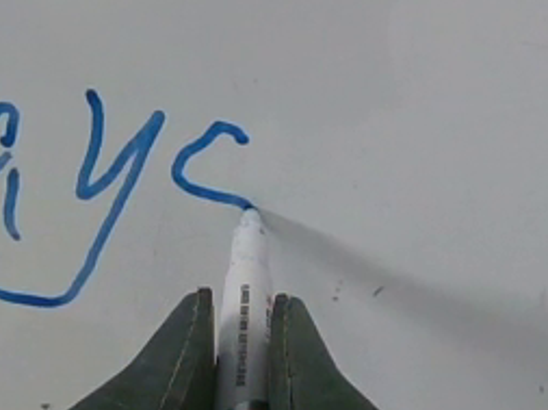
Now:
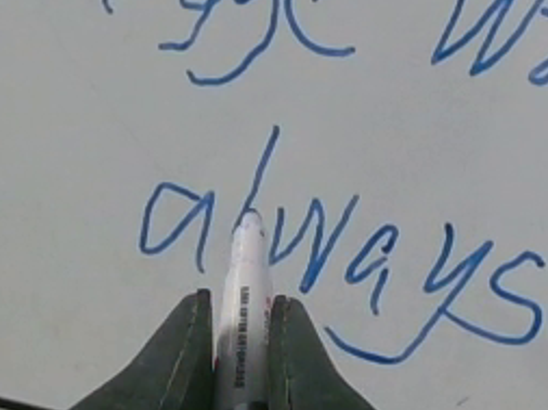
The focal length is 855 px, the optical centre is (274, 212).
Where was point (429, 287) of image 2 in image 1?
[85, 191]
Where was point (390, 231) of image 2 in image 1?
[6, 112]
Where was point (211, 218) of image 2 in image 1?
out of view
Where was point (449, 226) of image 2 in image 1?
[93, 96]
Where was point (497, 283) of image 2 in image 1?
[182, 174]
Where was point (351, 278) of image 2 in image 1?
out of view
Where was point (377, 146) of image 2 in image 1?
out of view
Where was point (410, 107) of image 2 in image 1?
out of view
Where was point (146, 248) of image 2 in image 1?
out of view
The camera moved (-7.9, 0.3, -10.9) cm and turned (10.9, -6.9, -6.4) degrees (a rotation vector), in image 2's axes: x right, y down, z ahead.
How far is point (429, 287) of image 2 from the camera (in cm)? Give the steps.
Same point in image 1: (85, 191)
Lens distortion: small
Without the rotation = (85, 191) rotated by (-10.9, 6.9, 6.4) degrees = (184, 338)
Parallax in x = 184 - 429 = -245 px
Pixels from centre = 184 - 274 = -90 px
Depth = (focal length · move right - pixels from centre · move ahead) / parallax = (855 · (-7.9) - (-90) · (-10.9)) / (-245) = (-6754.5 - 981) / (-245) = -7735.5 / (-245) = 31.6 cm
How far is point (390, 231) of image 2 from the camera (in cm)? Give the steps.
Same point in image 1: (6, 112)
Lens distortion: small
Without the rotation = (6, 112) rotated by (-10.9, 6.9, 6.4) degrees = (120, 253)
Parallax in x = 120 - 390 = -270 px
Pixels from centre = 120 - 274 = -154 px
Depth = (focal length · move right - pixels from centre · move ahead) / parallax = (855 · (-7.9) - (-154) · (-10.9)) / (-270) = (-6754.5 - 1678.6) / (-270) = -8433.1 / (-270) = 31.2 cm
